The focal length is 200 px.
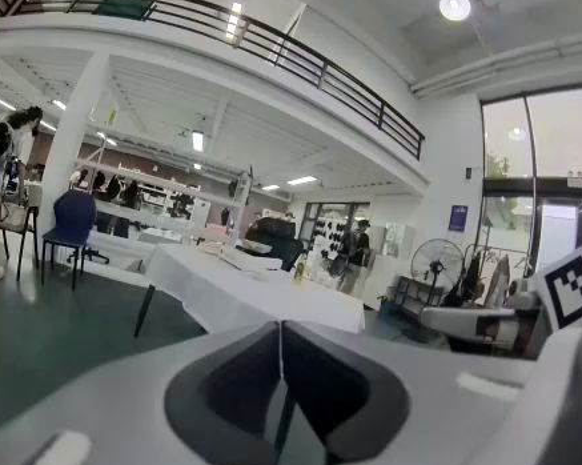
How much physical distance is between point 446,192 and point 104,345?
4803mm

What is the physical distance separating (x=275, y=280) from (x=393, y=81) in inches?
181.37

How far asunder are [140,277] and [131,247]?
437mm

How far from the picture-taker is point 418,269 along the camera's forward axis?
3297mm

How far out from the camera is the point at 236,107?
2.635 meters

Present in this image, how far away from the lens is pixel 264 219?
1.764m

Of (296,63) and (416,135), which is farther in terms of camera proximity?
(416,135)

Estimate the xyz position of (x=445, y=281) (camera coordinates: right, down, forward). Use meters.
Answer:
(2.531, 0.808, 2.851)

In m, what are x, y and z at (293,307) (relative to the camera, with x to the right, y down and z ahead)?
(0.013, 0.290, 0.756)

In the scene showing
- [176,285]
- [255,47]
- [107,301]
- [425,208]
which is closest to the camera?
[176,285]

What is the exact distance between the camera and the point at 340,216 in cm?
564.6

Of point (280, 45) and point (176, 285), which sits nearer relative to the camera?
point (176, 285)

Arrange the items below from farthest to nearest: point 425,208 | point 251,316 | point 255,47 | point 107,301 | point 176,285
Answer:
point 425,208 > point 255,47 > point 107,301 > point 176,285 > point 251,316

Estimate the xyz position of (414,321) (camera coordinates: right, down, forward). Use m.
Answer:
(2.123, 1.515, 3.025)

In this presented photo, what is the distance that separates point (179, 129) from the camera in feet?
12.011

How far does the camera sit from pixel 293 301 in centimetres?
81.7

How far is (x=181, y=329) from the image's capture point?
4.598 ft

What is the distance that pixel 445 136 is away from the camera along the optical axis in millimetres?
3257

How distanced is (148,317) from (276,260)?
120.3 cm

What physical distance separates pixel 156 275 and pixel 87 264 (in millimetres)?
1793

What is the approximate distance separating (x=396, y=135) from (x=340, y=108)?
1677 millimetres

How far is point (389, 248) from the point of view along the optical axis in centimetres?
371.0

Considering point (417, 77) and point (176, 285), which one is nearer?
point (176, 285)
